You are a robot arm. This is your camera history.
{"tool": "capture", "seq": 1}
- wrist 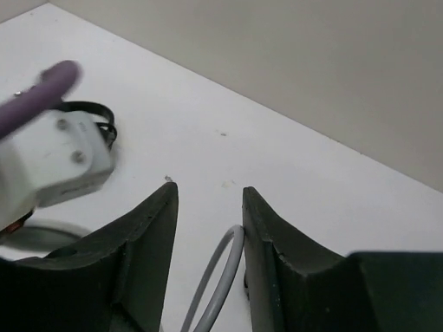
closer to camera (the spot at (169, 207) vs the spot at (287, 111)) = The spot at (169, 207).
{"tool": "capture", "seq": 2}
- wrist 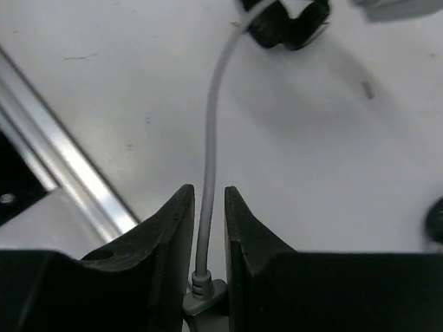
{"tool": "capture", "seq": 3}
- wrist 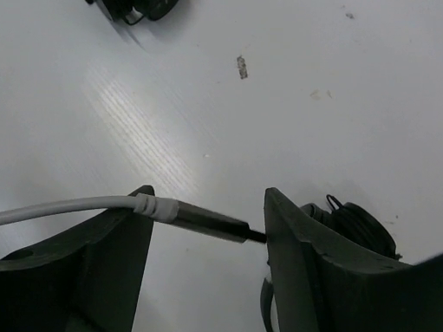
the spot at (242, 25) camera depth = 0.433 meters.
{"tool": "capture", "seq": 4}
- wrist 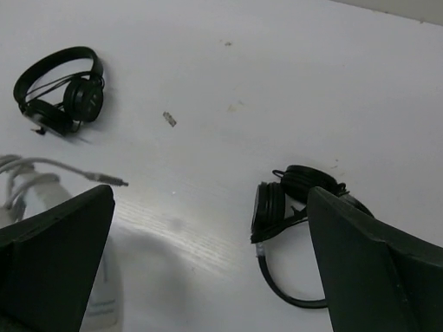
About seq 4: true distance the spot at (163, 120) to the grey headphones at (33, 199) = 0.295 meters.
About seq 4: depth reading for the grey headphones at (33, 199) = 0.264 meters.
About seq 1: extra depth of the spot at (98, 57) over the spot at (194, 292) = 0.267 meters.
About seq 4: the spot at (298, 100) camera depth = 0.520 meters.
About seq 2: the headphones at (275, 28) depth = 0.459 meters.
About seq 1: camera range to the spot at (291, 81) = 0.713 meters.
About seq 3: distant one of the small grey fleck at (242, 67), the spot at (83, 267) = The small grey fleck at (242, 67).
